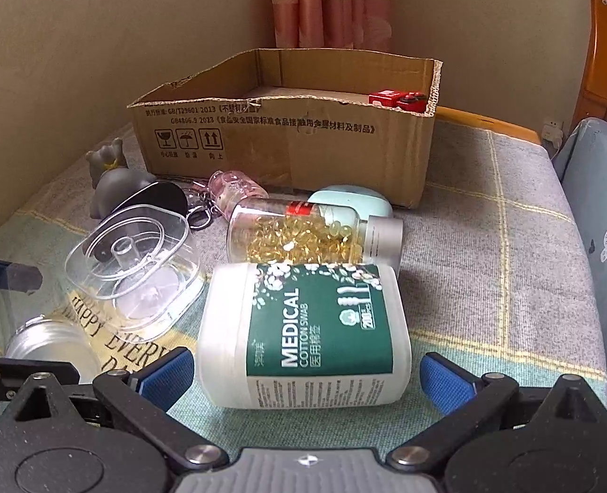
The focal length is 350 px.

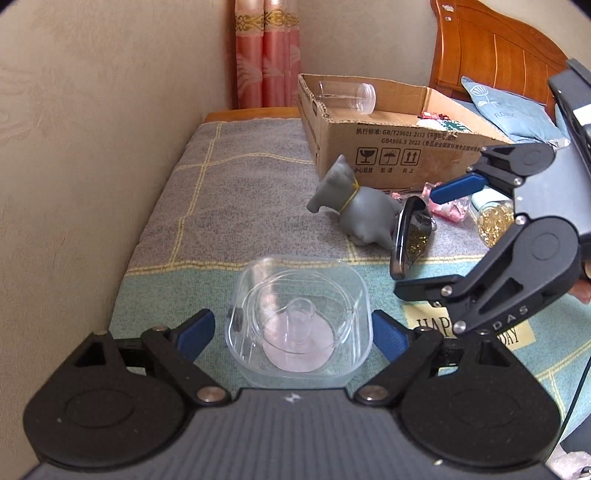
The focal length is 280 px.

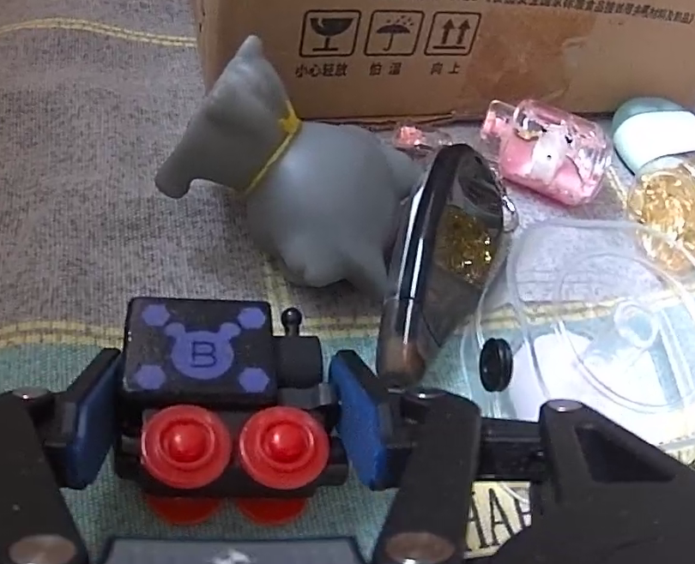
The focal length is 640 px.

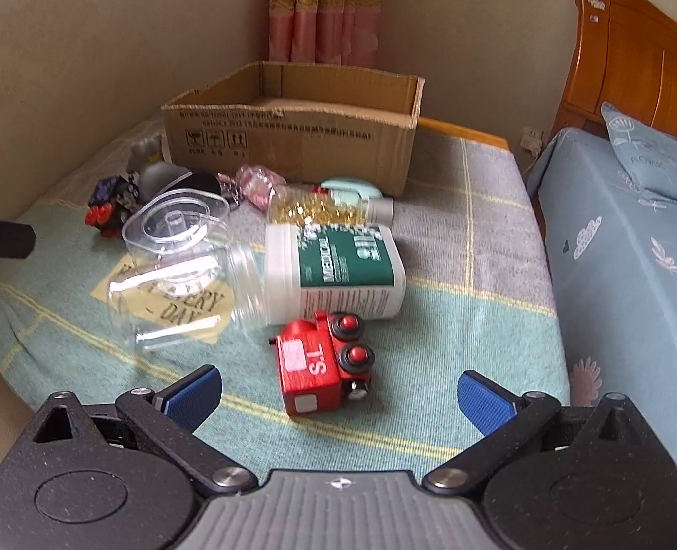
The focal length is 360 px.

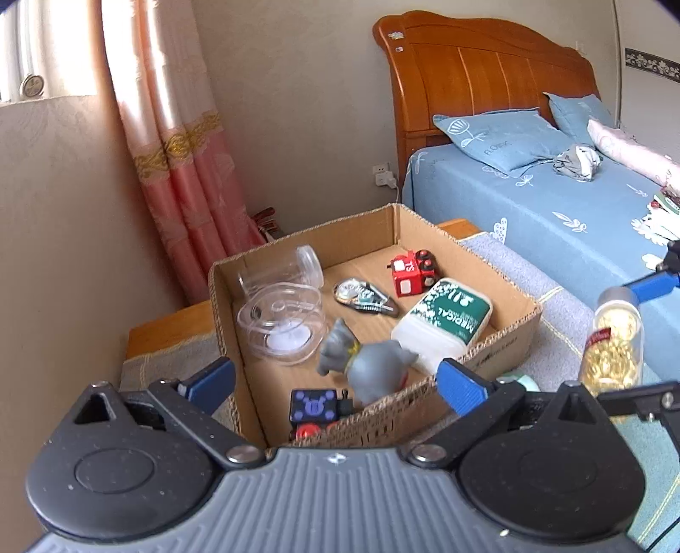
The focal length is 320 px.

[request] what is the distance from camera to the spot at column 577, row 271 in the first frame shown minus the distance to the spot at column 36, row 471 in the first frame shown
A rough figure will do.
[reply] about 0.16 m
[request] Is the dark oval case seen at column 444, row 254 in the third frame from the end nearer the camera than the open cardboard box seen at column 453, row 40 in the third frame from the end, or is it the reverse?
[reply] the dark oval case
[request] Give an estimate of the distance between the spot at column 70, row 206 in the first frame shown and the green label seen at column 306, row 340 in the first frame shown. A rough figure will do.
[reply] about 0.30 m
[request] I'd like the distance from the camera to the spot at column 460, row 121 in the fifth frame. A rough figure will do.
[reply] about 1.10 m
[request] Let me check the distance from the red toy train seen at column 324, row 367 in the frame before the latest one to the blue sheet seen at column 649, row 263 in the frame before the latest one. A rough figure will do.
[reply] about 0.68 m
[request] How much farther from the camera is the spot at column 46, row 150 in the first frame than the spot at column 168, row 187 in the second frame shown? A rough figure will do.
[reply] 0.07 m
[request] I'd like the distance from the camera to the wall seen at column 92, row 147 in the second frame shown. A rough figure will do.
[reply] about 0.16 m
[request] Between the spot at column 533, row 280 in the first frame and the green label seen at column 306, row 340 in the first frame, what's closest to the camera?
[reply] the green label seen at column 306, row 340 in the first frame
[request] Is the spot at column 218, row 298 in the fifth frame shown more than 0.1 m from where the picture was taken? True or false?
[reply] true
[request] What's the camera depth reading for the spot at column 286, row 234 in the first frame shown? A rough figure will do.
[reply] about 0.19 m
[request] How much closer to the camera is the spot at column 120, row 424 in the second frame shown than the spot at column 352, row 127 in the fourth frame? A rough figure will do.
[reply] 0.26 m
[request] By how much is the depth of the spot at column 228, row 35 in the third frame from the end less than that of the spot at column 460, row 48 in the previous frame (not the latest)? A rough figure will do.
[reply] 0.97 m
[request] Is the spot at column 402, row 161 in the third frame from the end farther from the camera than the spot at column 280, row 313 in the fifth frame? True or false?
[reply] false
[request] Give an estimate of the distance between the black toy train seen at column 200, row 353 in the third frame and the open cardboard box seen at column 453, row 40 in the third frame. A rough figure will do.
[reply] about 0.16 m
